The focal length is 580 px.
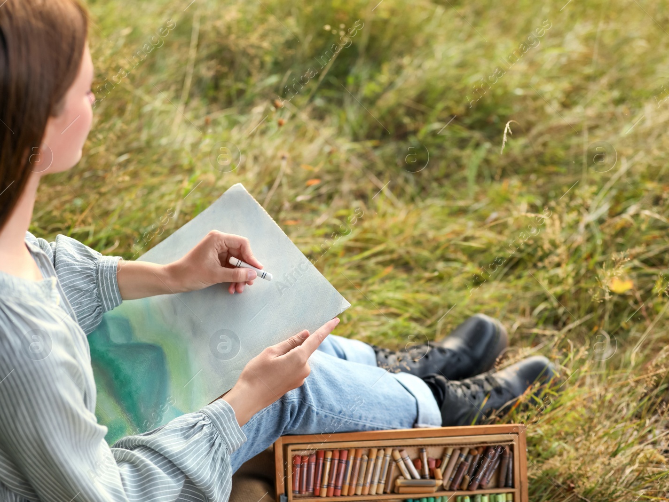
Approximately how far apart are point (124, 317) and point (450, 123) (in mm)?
1941

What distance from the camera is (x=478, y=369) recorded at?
1754mm

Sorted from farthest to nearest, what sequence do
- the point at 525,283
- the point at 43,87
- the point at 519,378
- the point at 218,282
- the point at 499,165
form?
the point at 499,165 → the point at 525,283 → the point at 519,378 → the point at 218,282 → the point at 43,87

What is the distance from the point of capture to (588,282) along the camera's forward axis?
2.05m

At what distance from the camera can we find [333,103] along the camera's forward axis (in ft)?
9.08

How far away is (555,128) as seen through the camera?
2.66m

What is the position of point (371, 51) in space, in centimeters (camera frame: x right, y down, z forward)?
(18, -99, 289)

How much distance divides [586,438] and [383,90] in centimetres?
182

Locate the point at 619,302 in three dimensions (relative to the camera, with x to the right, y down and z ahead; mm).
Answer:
(1014, 184, 2090)

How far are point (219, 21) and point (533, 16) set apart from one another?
1724mm

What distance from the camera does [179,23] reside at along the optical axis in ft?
8.82

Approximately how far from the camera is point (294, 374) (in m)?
1.08

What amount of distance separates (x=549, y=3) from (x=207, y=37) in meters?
1.90

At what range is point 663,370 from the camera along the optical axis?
1540 millimetres

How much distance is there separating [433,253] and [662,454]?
3.27ft

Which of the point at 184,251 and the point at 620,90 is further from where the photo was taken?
the point at 620,90

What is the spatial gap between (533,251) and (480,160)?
1.78 ft

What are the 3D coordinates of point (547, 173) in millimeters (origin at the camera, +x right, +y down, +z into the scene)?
(935, -340, 2569)

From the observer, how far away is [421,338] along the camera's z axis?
2.01 m

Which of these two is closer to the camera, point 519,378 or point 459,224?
point 519,378

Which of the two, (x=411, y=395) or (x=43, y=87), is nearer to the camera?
(x=43, y=87)

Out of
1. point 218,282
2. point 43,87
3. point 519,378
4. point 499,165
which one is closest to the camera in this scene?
point 43,87

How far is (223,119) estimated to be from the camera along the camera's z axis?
2.46 m
